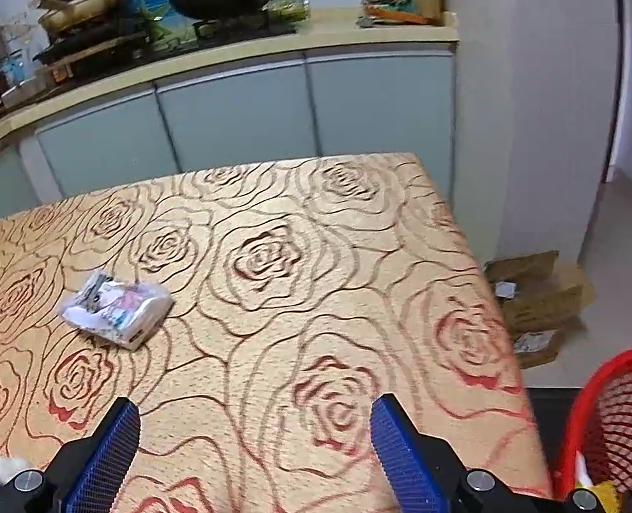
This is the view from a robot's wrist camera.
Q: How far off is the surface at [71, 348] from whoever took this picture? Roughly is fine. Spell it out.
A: Twenty-five centimetres
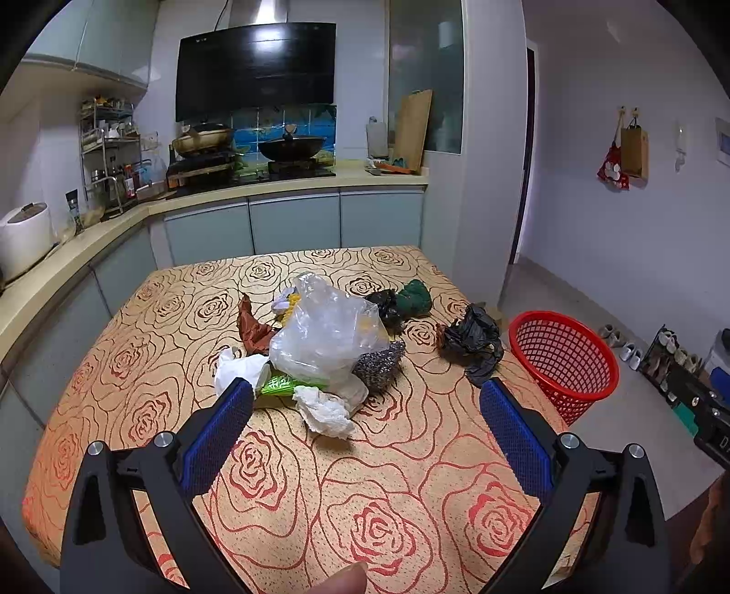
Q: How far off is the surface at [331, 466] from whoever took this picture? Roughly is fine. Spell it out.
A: Twenty-one centimetres
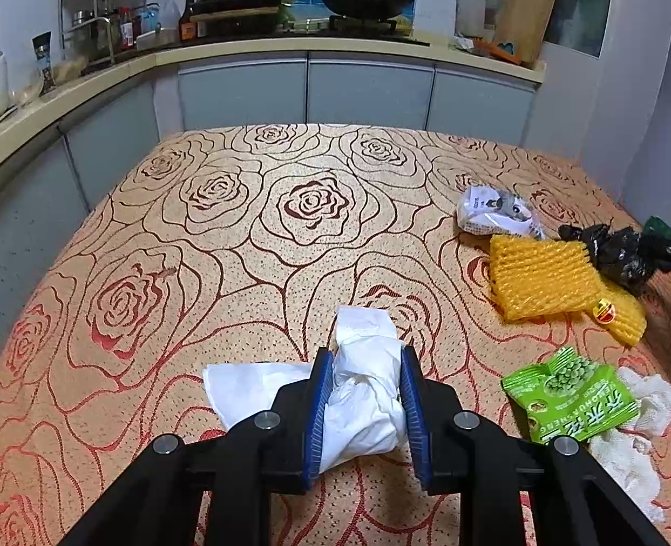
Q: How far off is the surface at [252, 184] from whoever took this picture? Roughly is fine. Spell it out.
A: Thirty-one centimetres
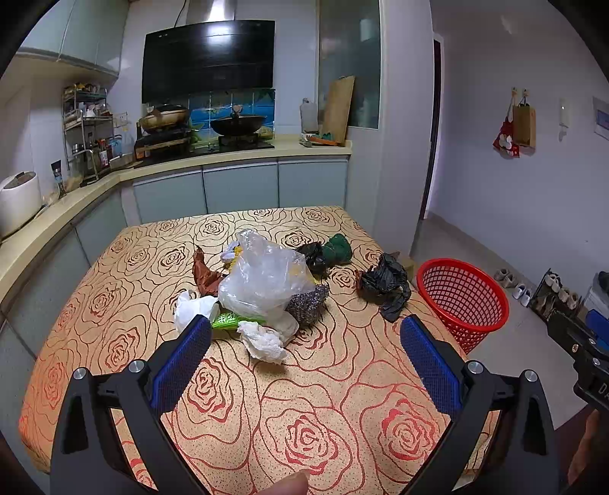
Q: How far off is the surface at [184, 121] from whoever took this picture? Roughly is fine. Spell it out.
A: One hundred four centimetres
